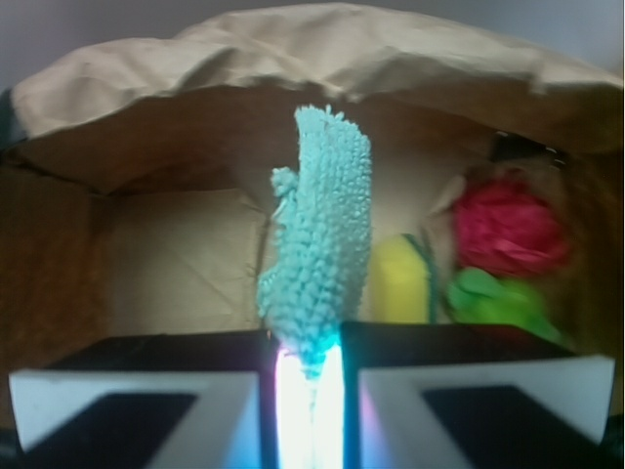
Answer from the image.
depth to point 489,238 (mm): 151
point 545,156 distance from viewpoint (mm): 174
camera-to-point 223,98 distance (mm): 145
